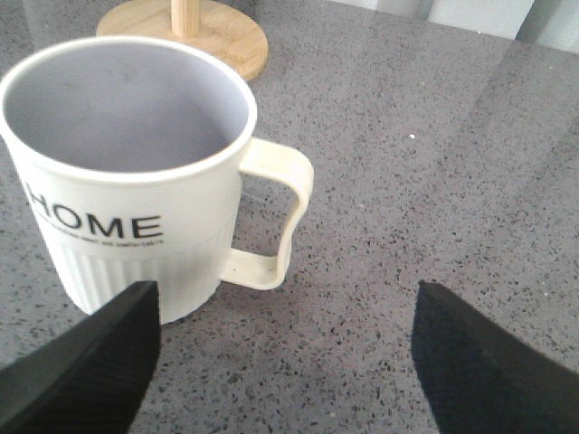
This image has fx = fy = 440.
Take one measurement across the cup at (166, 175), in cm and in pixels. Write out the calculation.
Physical size ≈ 11.5 cm
Edges: (109, 37), (214, 291)
Size in pixels = √((214 − 109)² + (291 − 37)²) = 275 px
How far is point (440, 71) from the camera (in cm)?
39.8
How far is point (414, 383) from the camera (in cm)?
20.0
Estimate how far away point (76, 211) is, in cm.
13.6
